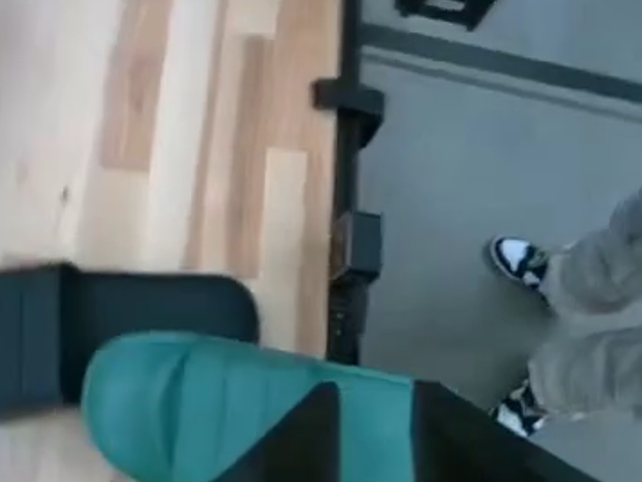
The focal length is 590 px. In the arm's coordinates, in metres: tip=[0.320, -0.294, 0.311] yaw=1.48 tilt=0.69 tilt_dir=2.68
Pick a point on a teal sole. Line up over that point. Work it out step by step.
Teal sole: at (219, 414)
Going straight down, the gripper lands at: (214, 457)
Error right in the image ≈ -0.004 m
Error up in the image ≈ 0.023 m
Image right, in the arm's axes = (cos(yaw), sin(yaw)) = (cos(1.48), sin(1.48)) = (0.091, 0.996)
Image up, in the arm's axes = (-sin(yaw), cos(yaw)) = (-0.996, 0.091)
Move = error right × image right + error up × image up = -0.004 × (0.091, 0.996) + 0.023 × (-0.996, 0.091) = (-0.023, -0.002) m
Target = tip + move = (0.320, -0.294) + (-0.023, -0.002) = (0.297, -0.296) m
Distance to move = √((-0.023)² + (-0.002)²) = 0.023 m
Lined up already (within 0.02 m)? 0.023 ≥ 0.02, so no
